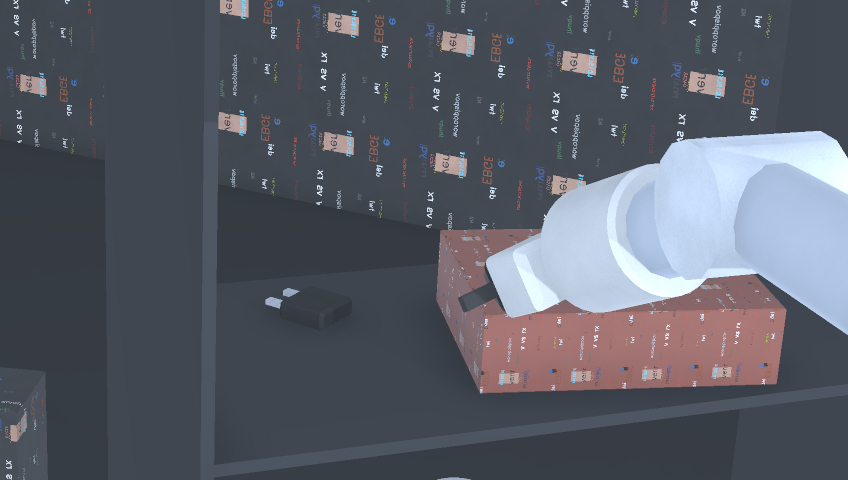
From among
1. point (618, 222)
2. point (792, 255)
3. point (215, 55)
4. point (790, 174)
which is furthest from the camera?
point (215, 55)

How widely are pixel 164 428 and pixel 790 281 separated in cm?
55.9

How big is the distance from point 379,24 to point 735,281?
2869 mm

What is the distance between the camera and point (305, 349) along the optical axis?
1.283 m

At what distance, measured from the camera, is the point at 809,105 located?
1.471 metres

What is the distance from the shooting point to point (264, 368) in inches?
49.21

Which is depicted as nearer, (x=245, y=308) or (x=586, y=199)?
(x=586, y=199)

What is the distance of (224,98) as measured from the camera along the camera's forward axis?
14.188 ft

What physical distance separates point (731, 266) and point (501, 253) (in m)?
0.174

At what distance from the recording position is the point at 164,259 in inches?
45.68

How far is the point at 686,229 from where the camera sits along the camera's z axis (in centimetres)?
83.7

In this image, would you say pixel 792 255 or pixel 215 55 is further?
pixel 215 55

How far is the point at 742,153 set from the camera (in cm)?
82.2

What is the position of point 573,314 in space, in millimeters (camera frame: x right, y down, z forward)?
(100, 50, 1221)

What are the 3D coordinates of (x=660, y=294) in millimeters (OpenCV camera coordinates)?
(118, 27, 904)

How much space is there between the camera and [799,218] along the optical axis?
759mm

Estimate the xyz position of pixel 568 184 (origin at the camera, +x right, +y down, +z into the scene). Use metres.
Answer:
(0.320, -0.123, 4.024)

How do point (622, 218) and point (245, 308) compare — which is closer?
point (622, 218)

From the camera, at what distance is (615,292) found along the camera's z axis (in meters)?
0.918

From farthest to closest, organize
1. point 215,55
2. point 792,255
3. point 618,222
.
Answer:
point 215,55 > point 618,222 > point 792,255

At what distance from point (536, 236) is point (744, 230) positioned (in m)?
0.199

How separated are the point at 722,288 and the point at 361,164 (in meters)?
2.977

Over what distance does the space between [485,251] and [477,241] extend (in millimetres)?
20
